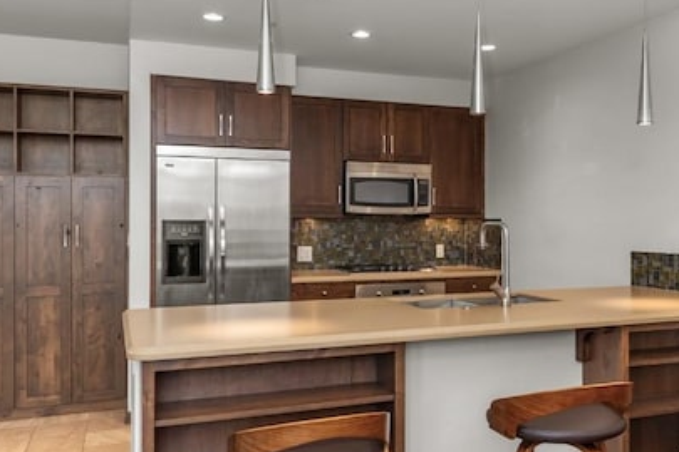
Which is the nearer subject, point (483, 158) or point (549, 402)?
point (549, 402)

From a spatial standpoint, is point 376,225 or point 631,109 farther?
point 376,225

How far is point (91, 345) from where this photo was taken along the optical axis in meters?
4.77

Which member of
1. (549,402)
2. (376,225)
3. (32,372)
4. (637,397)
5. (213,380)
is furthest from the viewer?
(376,225)

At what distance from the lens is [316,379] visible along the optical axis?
8.32 ft

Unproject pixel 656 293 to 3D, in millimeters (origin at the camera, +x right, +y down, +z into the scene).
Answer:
(1689, 361, 3436)

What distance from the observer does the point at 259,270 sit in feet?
15.0

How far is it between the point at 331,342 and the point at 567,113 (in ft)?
10.2

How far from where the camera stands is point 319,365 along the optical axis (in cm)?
254

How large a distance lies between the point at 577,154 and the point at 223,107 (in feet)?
7.97

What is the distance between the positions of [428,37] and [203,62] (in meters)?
1.52

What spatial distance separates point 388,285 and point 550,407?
2.92 metres

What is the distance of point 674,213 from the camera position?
12.0 feet

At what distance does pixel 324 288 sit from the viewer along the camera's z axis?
4.86 metres

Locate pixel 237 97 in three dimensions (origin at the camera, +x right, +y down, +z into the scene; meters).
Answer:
(-0.68, -0.86, 4.57)

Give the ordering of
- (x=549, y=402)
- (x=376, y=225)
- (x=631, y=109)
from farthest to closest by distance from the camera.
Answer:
(x=376, y=225) > (x=631, y=109) > (x=549, y=402)

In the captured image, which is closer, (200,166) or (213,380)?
(213,380)

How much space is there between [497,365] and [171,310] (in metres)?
1.41

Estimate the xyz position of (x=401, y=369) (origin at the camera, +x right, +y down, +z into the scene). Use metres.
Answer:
(0.23, 0.52, 2.40)

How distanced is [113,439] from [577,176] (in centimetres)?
345

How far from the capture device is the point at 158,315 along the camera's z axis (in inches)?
109

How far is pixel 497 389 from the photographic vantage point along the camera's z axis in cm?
271

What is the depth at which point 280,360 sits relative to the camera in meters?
2.24
